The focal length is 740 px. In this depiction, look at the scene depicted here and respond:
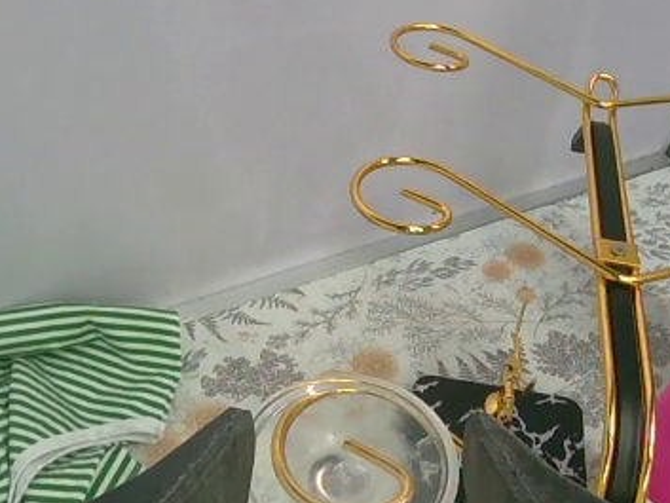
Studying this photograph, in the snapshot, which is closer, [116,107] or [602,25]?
[116,107]

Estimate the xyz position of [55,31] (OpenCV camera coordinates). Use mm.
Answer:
(-172, -134, 479)

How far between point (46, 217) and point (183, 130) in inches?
4.72

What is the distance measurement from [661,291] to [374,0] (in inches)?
15.55

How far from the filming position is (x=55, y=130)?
1.710ft

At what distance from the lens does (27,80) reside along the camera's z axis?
1.606ft

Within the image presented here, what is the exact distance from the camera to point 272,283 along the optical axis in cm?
69.6

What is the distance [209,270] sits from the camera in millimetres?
679

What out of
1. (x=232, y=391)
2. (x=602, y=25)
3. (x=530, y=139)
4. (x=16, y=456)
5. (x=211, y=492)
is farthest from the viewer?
(x=530, y=139)

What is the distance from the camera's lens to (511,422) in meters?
0.571

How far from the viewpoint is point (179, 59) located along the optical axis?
53.1 centimetres

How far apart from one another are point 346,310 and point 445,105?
0.207 metres

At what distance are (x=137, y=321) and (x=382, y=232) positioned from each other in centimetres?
26.5

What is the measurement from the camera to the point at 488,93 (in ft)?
2.307

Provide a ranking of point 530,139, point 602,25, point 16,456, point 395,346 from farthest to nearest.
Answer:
point 530,139 → point 602,25 → point 395,346 → point 16,456

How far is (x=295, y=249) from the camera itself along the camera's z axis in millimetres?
713

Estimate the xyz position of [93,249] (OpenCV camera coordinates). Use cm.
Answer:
(-19.2, 0.0, 60.0)

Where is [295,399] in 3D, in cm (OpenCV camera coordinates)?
(-1.4, 5.1, 24.9)

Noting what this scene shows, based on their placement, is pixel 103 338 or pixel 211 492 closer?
pixel 211 492

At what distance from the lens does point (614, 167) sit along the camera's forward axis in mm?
384

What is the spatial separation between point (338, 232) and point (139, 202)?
8.23 inches

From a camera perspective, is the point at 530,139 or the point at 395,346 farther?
the point at 530,139

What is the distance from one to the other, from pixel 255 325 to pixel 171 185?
14.5 centimetres
